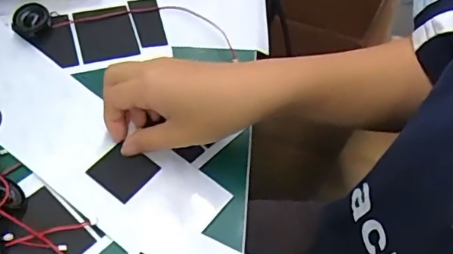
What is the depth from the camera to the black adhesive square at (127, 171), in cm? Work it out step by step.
Edge pixels: (108, 192), (145, 155)
Actual span across the line of sight ≈ 3.8 cm
Span in pixels = √((145 − 108)² + (192 − 155)²) = 52 px
Focal length ≈ 480 px
Depth = focal length × actual span ÷ span in pixels = 480 × 3.8 ÷ 52 = 35.1 cm
